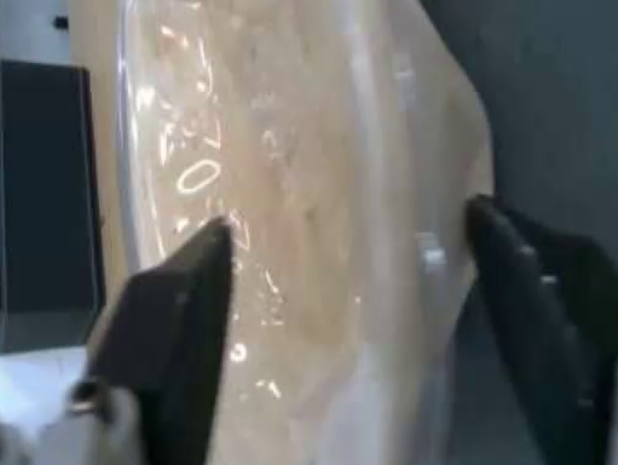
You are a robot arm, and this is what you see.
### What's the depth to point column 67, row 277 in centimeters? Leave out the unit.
55

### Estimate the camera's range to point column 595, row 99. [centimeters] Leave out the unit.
14

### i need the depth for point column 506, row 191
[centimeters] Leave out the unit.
16

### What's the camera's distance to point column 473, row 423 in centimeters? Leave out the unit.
17

